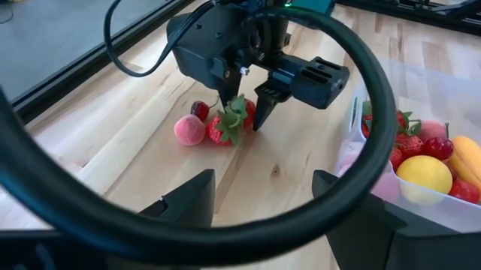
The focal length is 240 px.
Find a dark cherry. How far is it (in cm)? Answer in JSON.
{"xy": [201, 110], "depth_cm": 28.1}
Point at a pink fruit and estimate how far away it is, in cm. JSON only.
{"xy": [190, 129], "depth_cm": 25.7}
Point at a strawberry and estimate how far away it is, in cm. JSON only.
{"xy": [224, 128], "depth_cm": 26.0}
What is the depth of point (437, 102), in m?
0.35
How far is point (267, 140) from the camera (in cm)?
28.1
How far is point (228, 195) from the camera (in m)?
0.23
